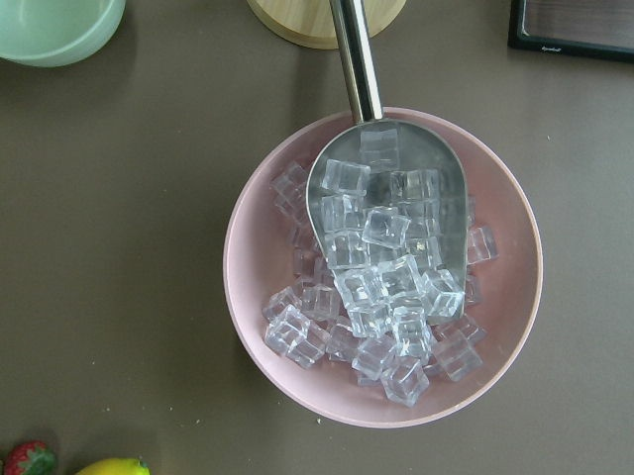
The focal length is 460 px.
Q: depth from camera for point (215, 230)
(Unit: cm)
A: 38.2 centimetres
Q: At what distance from the camera does point (493, 131) appear in cm?
A: 39.0 centimetres
Q: Depth to point (475, 124), please. (Unit: cm)
A: 39.0 centimetres
Q: Is point (568, 59) nearer than 20 centimetres to the camera or not? Return a boolean.
A: false
Q: Give the 3D distance separating point (568, 59) and point (55, 277). (Unit: cm)
A: 47.1 centimetres
Q: the depth at point (65, 328) in cm?
A: 37.5 centimetres
